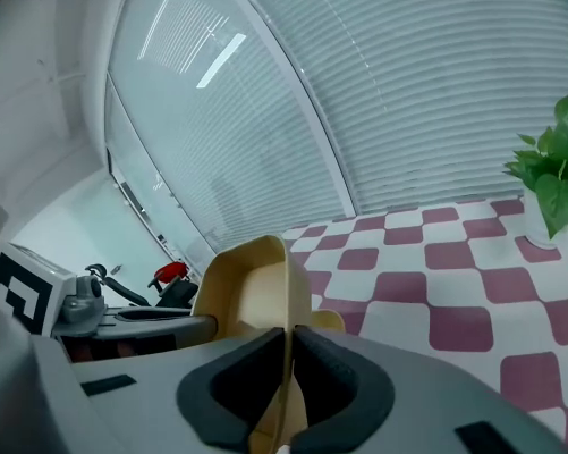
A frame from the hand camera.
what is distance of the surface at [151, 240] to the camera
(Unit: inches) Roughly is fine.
Estimated at 95 in.
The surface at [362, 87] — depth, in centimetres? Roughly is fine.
The camera is 33 cm from the surface at [362, 87].
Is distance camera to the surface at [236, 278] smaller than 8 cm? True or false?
false
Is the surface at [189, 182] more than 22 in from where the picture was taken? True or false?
true
